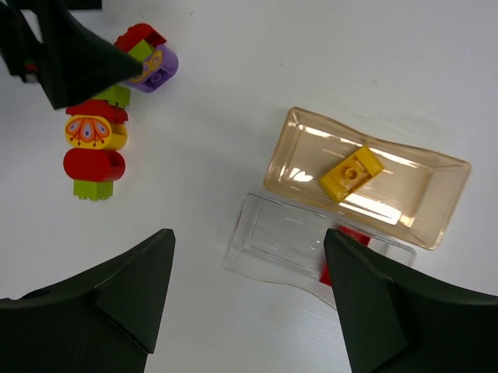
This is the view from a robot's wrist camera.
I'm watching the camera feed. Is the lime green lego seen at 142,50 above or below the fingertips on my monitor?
above
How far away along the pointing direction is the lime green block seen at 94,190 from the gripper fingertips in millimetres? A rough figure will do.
about 155 millimeters
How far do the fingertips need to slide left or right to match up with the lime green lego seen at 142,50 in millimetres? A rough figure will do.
left 118 millimeters
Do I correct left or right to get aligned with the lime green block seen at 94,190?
left
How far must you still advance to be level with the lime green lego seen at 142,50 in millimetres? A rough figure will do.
about 257 millimeters
